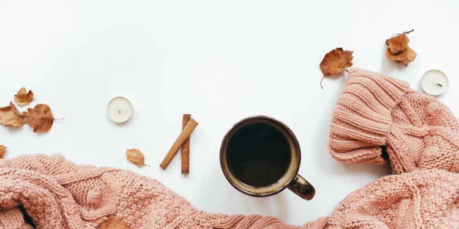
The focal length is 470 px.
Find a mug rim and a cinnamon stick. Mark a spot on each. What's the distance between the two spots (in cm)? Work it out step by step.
Mug rim: at (292, 139), depth ~ 60.1 cm
Cinnamon stick: at (185, 147), depth ~ 67.3 cm
Difference across the image ~ 14.6 cm
Depth difference = 67.3 - 60.1 = 7.2 cm
Total distance = sqrt(difference across the image**2 + depth difference**2) = sqrt(14.6**2 + 7.2**2) = 16.3 cm
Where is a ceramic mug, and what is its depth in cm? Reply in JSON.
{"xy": [289, 169], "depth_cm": 60.6}
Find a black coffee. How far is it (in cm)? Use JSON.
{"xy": [258, 155], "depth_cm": 61.5}
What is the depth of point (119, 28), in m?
0.684
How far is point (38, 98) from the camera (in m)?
0.689
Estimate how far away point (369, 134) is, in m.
0.631
